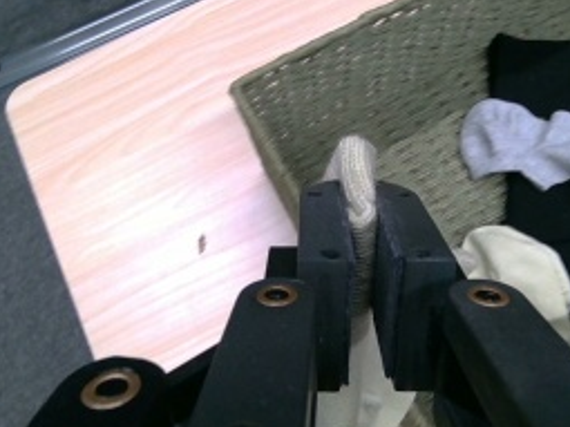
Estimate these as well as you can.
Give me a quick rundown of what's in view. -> A black two-jaw gripper is pinching a piece of light knit fabric. Next to it is an olive-green woven basket with a light grey sock-like item, something black and a cream cloth in it. The basket sits on a pale wood-grain tabletop, with dark grey flooring past the edge.
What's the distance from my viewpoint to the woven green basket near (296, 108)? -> approx. 35.6 cm
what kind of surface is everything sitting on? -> A light wood-grain tabletop with a rounded corner.
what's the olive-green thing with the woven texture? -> a woven basket
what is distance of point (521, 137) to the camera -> approx. 36.9 cm
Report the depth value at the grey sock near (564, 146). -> approx. 34.8 cm
